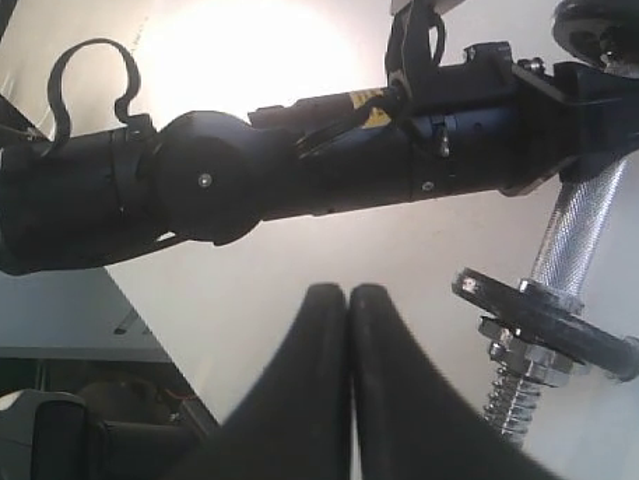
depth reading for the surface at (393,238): 518 mm
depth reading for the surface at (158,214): 323 mm
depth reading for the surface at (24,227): 321 mm
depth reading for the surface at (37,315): 1511 mm
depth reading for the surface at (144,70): 1048 mm
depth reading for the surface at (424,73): 311 mm
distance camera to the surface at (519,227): 434 mm
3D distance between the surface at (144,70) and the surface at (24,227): 781 mm
